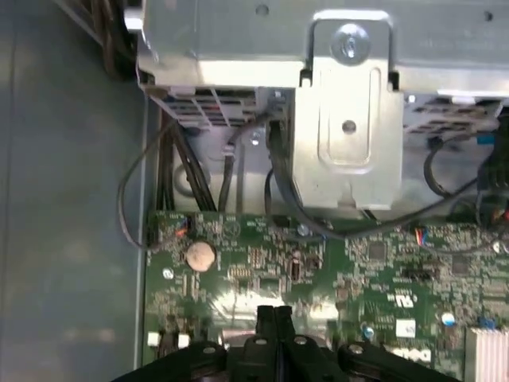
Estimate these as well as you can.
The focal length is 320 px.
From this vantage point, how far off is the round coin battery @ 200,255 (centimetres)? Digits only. 21.7
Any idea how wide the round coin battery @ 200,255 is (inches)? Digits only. 0.8
